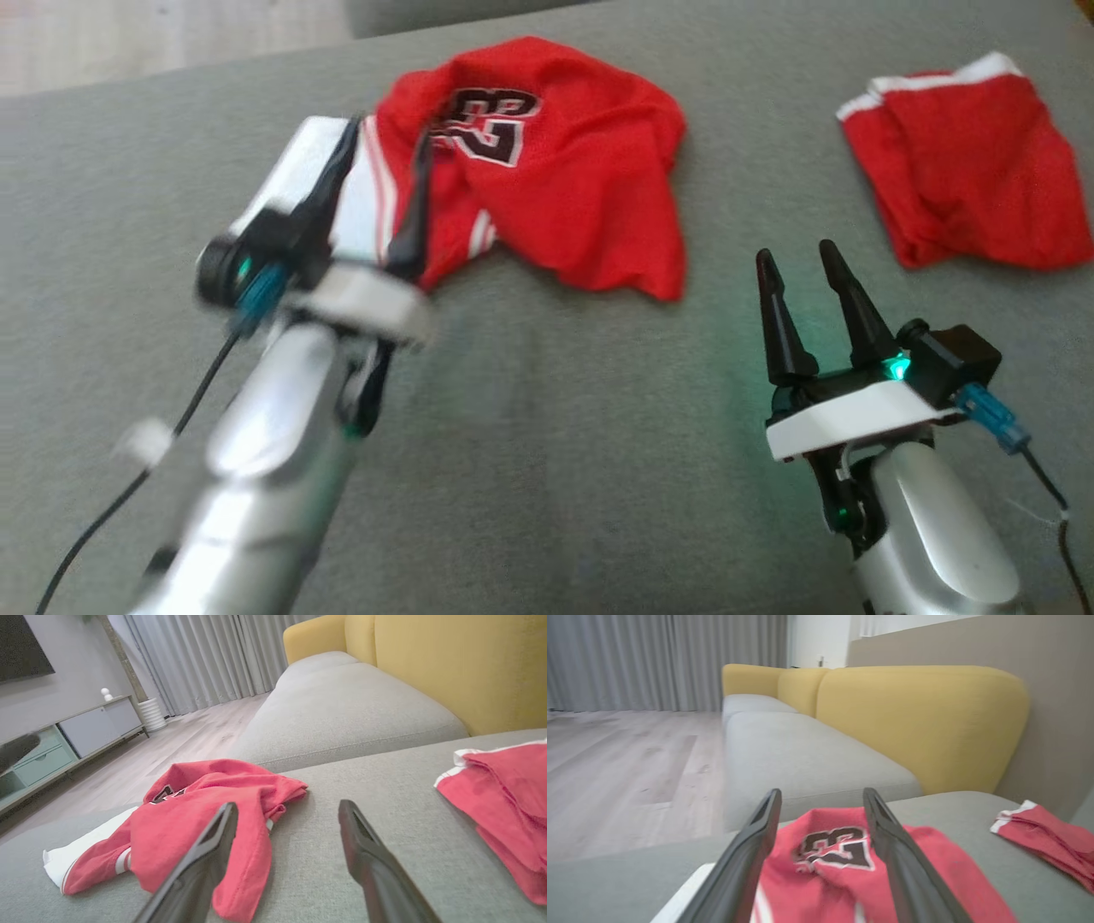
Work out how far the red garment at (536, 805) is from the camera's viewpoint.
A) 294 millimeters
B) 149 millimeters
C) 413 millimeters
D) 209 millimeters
B
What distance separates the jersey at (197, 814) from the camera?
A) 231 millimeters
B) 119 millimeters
A
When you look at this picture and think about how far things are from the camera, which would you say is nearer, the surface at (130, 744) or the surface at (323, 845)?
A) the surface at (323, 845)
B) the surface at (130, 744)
A
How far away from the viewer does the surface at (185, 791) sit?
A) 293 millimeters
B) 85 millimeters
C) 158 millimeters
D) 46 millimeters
A
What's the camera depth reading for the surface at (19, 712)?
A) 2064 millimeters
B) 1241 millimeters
A
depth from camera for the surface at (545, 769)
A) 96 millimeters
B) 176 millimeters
B
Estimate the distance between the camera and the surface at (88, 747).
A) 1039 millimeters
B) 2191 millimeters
B
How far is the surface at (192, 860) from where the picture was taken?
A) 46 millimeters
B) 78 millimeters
B
